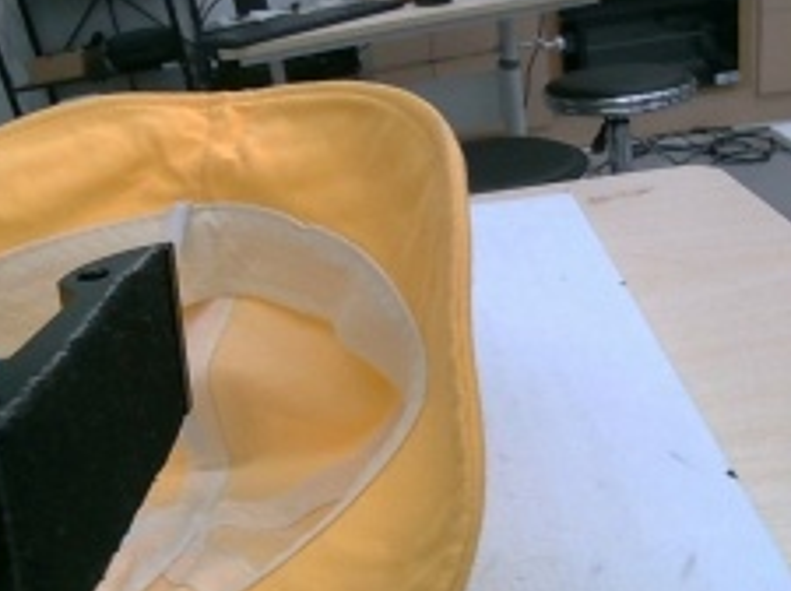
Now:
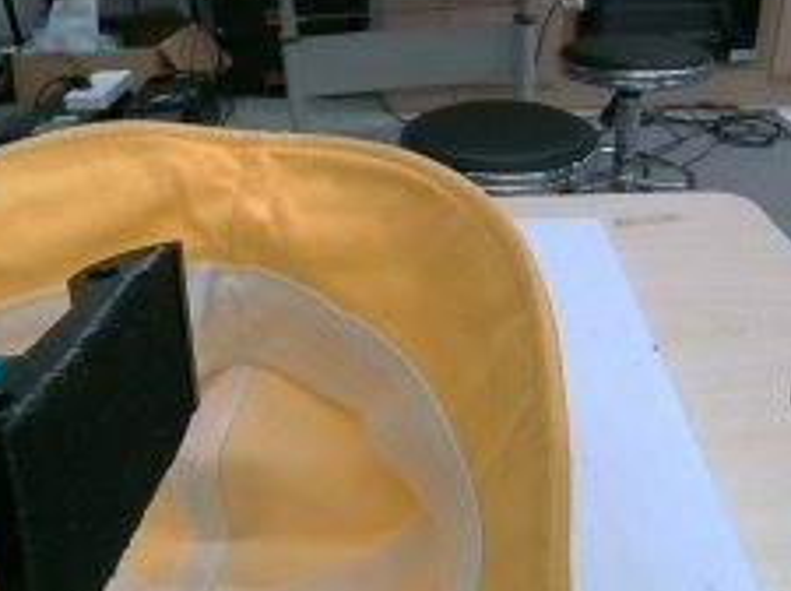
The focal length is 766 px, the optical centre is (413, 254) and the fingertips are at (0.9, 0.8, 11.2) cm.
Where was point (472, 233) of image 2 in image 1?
[402, 127]
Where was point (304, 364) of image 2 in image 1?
[278, 285]
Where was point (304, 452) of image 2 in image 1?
[286, 365]
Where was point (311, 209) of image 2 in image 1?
[270, 145]
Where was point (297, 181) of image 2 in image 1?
[257, 125]
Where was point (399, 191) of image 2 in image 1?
[343, 115]
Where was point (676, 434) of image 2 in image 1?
[644, 346]
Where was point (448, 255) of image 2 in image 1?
[384, 150]
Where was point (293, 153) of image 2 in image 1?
[253, 104]
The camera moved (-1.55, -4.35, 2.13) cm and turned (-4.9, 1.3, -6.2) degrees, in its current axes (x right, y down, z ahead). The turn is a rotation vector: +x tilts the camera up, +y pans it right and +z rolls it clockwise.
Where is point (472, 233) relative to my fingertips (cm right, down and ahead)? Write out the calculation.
Same point in image 1: (402, 127)
Lens distortion: small
With the camera's turn undone = (402, 127) rotated by (4.9, -1.3, 6.2) degrees = (402, 57)
Parallax in y = 57 - 233 = -176 px
Pixels from centre = 57 - 254 = -197 px
Depth = (focal length * move down - pixels from centre * move ahead) / parallax = (766 * (-4.35) - (-197) * 2.13) / (-176) = (-3332.1 - (-419.61)) / (-176) = -2912.49 / (-176) = 16.5 cm
Right of the camera = (x - centre x) * depth / focal length = (472 - 413) * 16.5 / 766 = 1.3 cm
Down from the camera = (y - centre y) * depth / focal length = (233 - 254) * 16.5 / 766 = -0.5 cm
Offset = (right, down, depth) - fingertips = (1.3, -0.5, 16.5) - (0.9, 0.8, 11.2) = (0.4, -1.3, 5.3) cm
Would the fingertips close on that exact spot? no
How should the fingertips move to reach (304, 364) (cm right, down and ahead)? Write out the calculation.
Same point in image 1: (278, 285)
Lens distortion: small
With the camera's turn undone = (278, 285) rotated by (4.9, -1.3, 6.2) degrees = (261, 204)
Parallax in y = 204 - 364 = -160 px
Pixels from centre = 204 - 254 = -50 px
Depth = (focal length * move down - pixels from centre * move ahead) / parallax = (766 * (-4.35) - (-50) * 2.13) / (-160) = (-3332.1 - (-106.5)) / (-160) = -3225.6 / (-160) = 20.2 cm
Right of the camera = (x - centre x) * depth / focal length = (304 - 413) * 20.2 / 766 = -2.9 cm
Down from the camera = (y - centre y) * depth / focal length = (364 - 254) * 20.2 / 766 = 2.9 cm
Offset = (right, down, depth) - fingertips = (-2.9, 2.9, 20.2) - (0.9, 0.8, 11.2) = (-3.8, 2.1, 9.0) cm
Would the fingertips close on that exact spot? no
